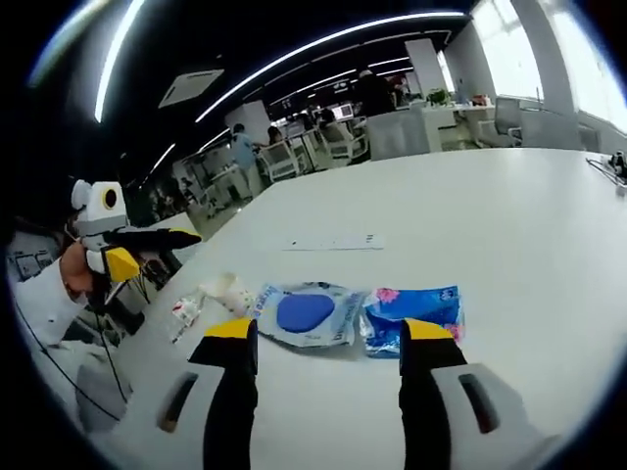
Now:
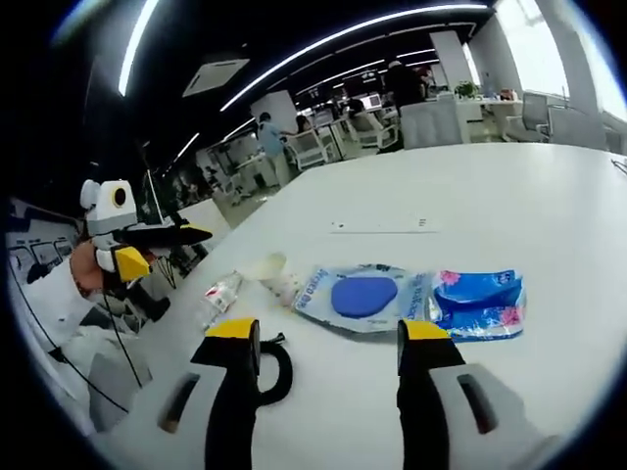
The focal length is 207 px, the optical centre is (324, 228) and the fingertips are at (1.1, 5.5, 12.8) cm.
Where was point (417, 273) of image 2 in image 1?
[353, 292]
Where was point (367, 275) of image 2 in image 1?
[309, 292]
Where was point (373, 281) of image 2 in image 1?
[313, 298]
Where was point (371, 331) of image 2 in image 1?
[307, 345]
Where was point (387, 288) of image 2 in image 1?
[325, 305]
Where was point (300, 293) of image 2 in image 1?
[250, 308]
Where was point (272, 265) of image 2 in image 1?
[224, 284]
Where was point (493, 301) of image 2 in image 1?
[428, 319]
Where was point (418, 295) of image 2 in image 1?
[350, 313]
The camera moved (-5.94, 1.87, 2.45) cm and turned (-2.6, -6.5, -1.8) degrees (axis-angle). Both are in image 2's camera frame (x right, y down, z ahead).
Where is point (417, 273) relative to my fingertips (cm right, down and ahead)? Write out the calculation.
Match in image 1: (353, 292)
Lens distortion: too large to triangulate
Depth ≈ 27.3 cm
Right of the camera ≈ 13.5 cm
Down from the camera ≈ 6.6 cm
From the fingertips = (right, down, depth) - fingertips = (13.5, 6.6, 27.3) - (1.1, 5.5, 12.8) = (12.4, 1.1, 14.5) cm
Would closing now pinch that exact spot? no
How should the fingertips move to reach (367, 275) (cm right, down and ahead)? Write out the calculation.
Match in image 1: (309, 292)
Lens distortion: too large to triangulate
Depth ≈ 32.9 cm
Right of the camera ≈ 7.1 cm
Down from the camera ≈ 7.8 cm
From the fingertips = (right, down, depth) - fingertips = (7.1, 7.8, 32.9) - (1.1, 5.5, 12.8) = (6.0, 2.3, 20.1) cm
Would closing now pinch that exact spot? no
